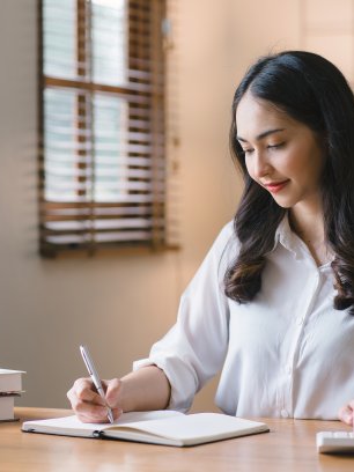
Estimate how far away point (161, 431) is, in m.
2.500
